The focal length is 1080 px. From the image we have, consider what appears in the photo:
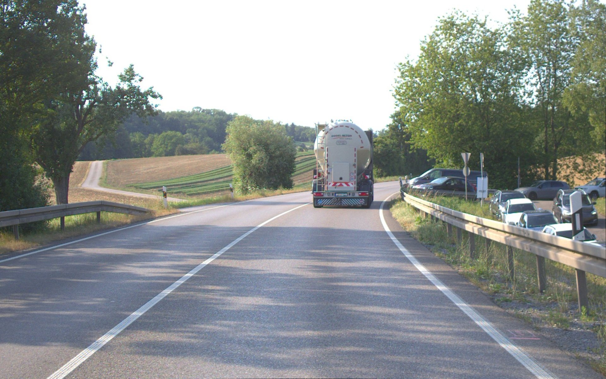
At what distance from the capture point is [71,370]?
8.34m

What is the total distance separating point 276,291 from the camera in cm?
1378

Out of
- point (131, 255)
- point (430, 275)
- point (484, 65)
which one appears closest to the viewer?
point (430, 275)

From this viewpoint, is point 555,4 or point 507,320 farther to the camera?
point 555,4

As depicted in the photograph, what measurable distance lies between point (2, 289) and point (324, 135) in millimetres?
33061

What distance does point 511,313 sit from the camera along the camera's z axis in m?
11.8

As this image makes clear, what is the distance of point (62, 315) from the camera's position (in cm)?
1149

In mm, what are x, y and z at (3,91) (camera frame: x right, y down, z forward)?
(-7764, -2441, 28280)

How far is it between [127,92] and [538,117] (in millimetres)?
32987

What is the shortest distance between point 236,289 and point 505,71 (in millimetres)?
67703

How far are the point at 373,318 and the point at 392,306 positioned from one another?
39.3 inches

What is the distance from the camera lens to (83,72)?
3124 cm

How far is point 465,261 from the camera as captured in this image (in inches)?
722

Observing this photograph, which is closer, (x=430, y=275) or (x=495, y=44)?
(x=430, y=275)

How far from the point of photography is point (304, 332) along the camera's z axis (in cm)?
1014

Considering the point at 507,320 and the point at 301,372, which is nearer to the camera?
the point at 301,372

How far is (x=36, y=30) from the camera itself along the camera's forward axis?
28.2m

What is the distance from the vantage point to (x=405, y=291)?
45.4 ft

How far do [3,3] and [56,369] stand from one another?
72.8ft

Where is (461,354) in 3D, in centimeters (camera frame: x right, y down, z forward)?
(134, 140, 903)

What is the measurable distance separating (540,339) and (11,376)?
4.78 meters

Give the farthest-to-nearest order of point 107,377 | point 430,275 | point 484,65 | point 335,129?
point 484,65 → point 335,129 → point 430,275 → point 107,377

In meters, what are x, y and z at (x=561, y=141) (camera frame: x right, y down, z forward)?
(19.14, -3.25, 79.43)
